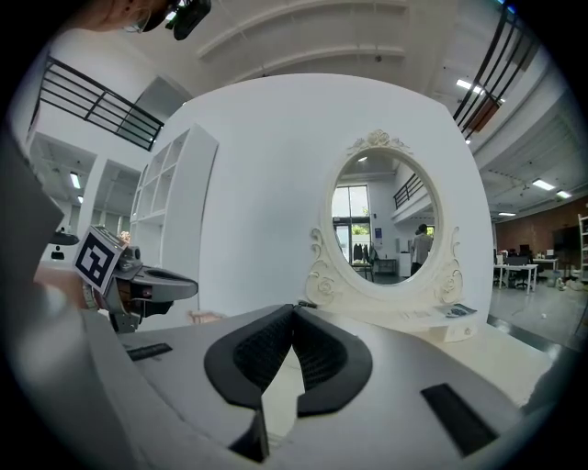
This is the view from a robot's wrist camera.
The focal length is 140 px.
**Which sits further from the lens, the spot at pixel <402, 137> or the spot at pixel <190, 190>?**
spot at pixel <190, 190>

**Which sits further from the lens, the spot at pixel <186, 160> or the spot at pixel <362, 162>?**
spot at pixel <186, 160>

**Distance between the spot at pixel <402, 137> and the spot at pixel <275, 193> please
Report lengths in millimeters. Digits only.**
670

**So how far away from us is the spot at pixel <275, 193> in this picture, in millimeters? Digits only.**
677

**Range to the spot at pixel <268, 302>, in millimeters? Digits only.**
614

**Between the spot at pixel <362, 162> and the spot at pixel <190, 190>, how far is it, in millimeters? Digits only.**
976

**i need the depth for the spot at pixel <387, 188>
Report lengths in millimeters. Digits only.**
553

